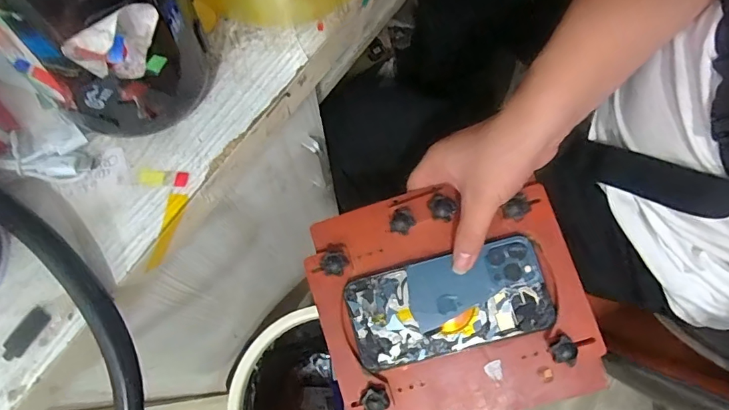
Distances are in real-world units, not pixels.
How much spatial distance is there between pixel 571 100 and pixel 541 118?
0.025m

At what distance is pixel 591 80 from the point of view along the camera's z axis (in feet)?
1.080

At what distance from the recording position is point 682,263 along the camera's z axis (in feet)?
1.273

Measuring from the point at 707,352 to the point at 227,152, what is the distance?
0.520m

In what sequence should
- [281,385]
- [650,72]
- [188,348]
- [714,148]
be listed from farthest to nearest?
[281,385]
[188,348]
[650,72]
[714,148]

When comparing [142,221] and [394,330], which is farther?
[394,330]

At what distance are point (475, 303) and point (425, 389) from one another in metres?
0.084

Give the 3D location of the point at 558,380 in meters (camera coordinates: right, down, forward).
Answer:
(0.154, 0.139, 0.365)

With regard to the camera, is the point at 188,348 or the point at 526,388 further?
the point at 188,348

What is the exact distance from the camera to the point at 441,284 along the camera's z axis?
38.0cm

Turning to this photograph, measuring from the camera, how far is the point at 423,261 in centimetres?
38.5

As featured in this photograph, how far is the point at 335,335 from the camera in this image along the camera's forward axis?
38.7cm

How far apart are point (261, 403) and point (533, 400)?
55.2 cm

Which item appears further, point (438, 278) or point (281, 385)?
point (281, 385)

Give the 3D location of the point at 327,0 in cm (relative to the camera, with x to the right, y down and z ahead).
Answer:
(-2.1, -11.4, 26.0)

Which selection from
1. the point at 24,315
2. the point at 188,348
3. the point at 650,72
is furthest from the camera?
the point at 188,348

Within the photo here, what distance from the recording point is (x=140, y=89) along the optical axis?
0.196m

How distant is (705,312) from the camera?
1.325 ft

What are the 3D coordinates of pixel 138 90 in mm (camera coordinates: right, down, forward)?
(-97, -49, 196)

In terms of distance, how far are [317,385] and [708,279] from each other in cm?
67.9

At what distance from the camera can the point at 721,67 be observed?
1.011 feet

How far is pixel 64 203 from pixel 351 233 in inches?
8.91

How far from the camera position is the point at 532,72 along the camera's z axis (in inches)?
13.21
